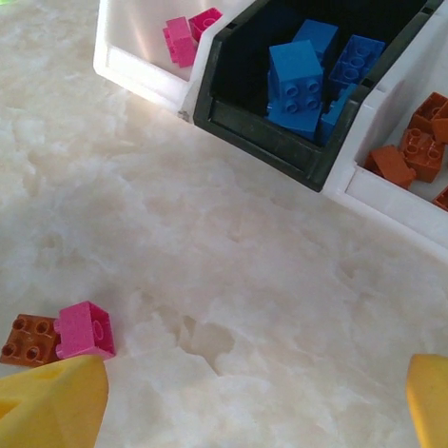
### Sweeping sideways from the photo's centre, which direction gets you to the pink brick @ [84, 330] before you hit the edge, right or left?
left

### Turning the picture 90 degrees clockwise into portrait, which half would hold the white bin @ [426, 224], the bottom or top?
bottom

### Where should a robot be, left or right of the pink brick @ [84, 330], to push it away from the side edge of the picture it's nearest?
left

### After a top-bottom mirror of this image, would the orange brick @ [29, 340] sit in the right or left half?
left

